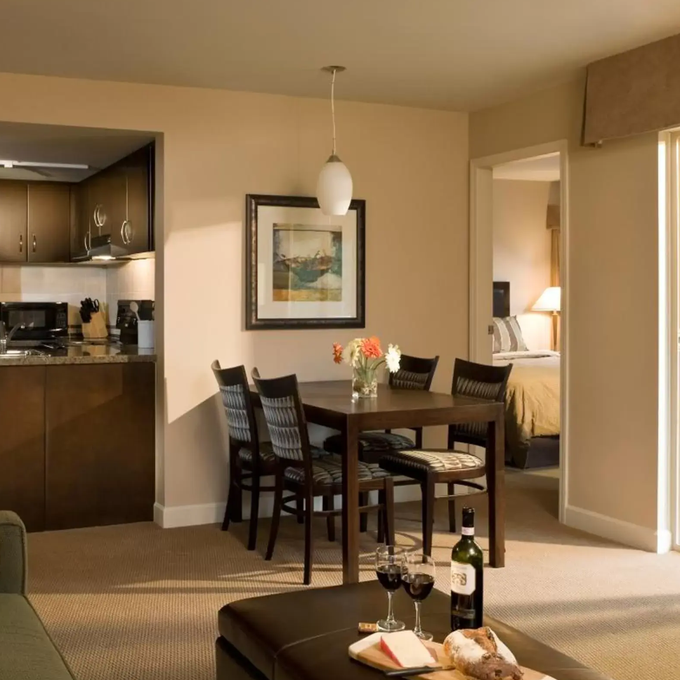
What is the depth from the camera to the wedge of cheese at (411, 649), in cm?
220.5
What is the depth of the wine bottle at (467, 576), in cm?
234.6
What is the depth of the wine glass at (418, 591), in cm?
228.5
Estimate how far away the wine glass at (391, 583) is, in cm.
234.6
